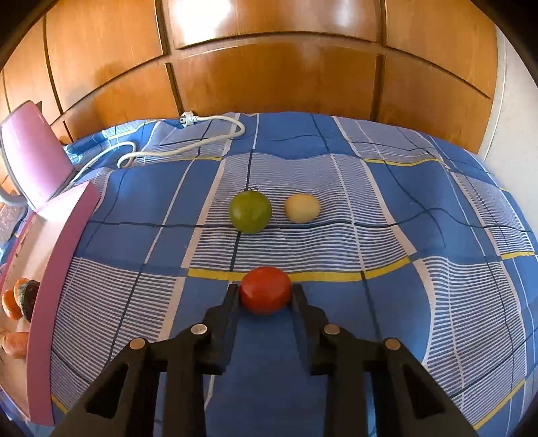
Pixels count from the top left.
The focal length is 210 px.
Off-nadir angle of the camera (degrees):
44°
